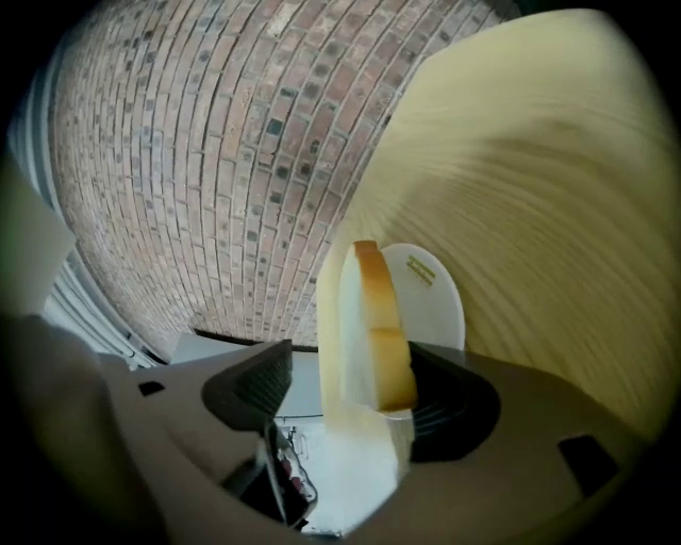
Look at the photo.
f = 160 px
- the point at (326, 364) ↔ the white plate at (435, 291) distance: 26.7 centimetres
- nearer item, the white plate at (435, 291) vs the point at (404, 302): the white plate at (435, 291)
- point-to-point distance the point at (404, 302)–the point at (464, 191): 10.7 centimetres
